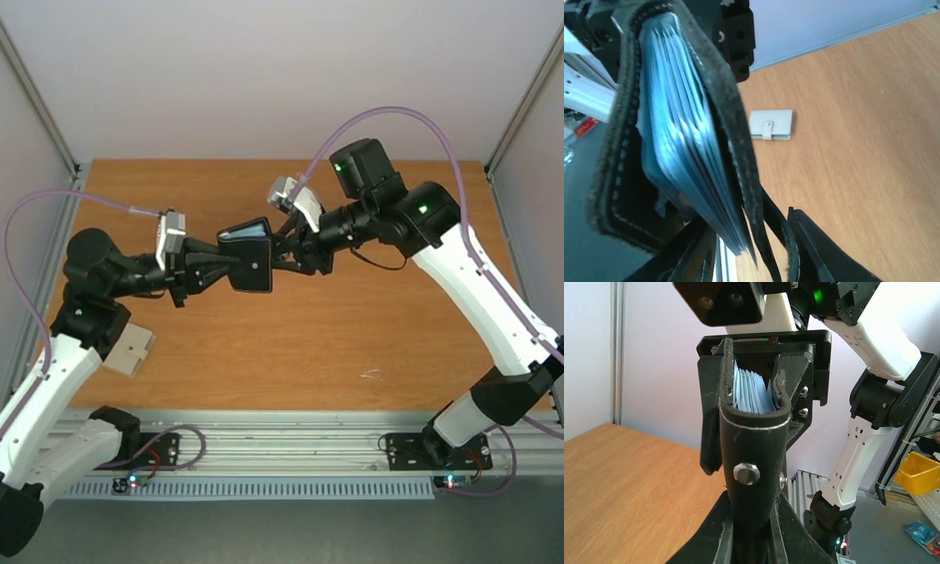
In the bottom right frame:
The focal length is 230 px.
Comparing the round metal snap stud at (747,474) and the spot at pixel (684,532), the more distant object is the spot at pixel (684,532).
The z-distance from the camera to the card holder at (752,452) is 58 mm.
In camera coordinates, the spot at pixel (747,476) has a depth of 61 mm.
